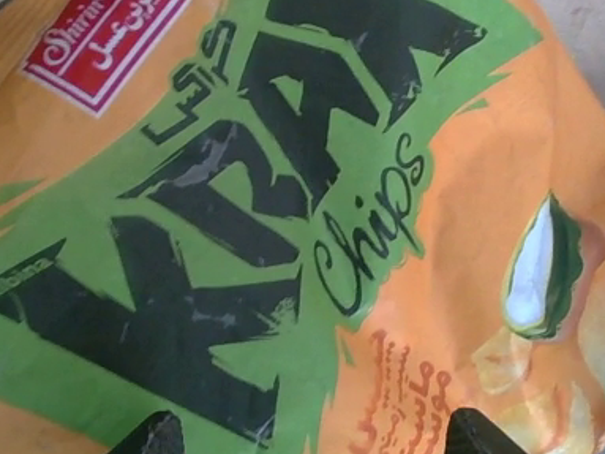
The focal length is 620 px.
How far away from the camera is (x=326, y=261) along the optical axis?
0.120 meters

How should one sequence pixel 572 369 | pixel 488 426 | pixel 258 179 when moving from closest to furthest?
1. pixel 488 426
2. pixel 258 179
3. pixel 572 369

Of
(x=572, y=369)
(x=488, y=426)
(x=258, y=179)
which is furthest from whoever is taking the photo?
(x=572, y=369)

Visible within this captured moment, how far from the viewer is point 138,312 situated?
3.97 inches

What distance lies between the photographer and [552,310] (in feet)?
0.456

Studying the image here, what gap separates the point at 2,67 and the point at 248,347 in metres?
0.061

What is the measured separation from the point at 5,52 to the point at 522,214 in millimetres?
107

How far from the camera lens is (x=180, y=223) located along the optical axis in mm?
106

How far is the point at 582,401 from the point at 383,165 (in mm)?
73

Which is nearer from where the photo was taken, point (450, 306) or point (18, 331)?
point (18, 331)

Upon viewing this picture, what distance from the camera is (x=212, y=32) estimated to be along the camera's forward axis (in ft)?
0.371

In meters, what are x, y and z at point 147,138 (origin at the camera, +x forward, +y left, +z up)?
(0.105, 0.026, 0.015)

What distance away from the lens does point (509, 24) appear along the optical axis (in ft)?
0.444

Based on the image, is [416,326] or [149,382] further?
[416,326]

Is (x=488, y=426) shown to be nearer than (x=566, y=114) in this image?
Yes

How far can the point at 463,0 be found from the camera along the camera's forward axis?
129 mm

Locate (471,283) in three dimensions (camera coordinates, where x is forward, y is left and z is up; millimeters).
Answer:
(133, -37, -12)

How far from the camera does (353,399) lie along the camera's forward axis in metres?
0.119

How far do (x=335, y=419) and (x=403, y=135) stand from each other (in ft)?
0.189

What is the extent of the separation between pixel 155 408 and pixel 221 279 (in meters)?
0.024

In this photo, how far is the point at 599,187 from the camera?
0.509 ft

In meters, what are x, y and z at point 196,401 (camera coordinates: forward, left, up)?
(0.104, 0.018, -0.029)

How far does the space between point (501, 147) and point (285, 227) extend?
5.4 centimetres
